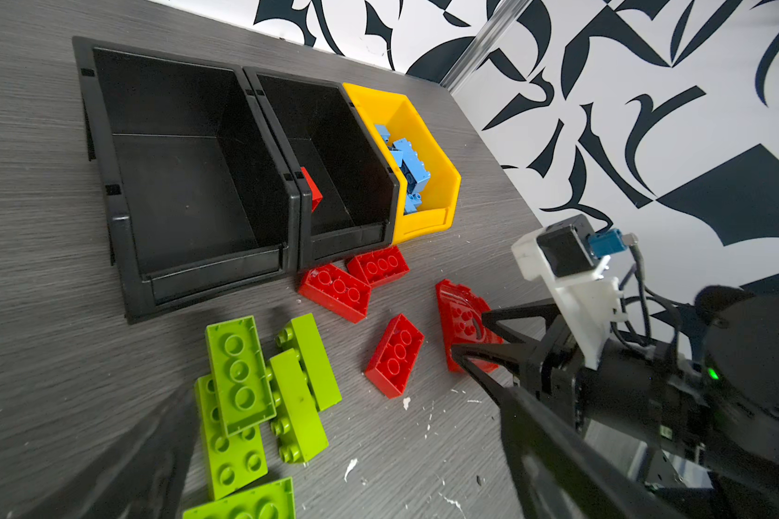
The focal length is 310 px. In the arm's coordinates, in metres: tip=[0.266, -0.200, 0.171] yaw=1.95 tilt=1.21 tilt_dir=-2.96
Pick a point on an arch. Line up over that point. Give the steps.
Arch: pixel (462, 310)
Where the gripper would land: (230, 460)
Gap right in the image ≈ 0.231 m
Gap up in the image ≈ 0.142 m
Image right, in the arm's axes = (cos(yaw), sin(yaw)) = (cos(1.95), sin(1.95)) = (-0.370, 0.929)
Image up, in the arm's axes = (-sin(yaw), cos(yaw)) = (-0.929, -0.370)
Move = gap right * image right + gap up * image up = 0.231 * (-0.370, 0.929) + 0.142 * (-0.929, -0.370) = (-0.217, 0.162) m
Goal = tip + move = (0.266, -0.200) + (-0.217, 0.162) = (0.049, -0.038) m
Distance to move = sqrt((-0.217)^2 + 0.162^2) = 0.271 m
Already lined up (within 0.02 m)? 0.271 >= 0.02, so no
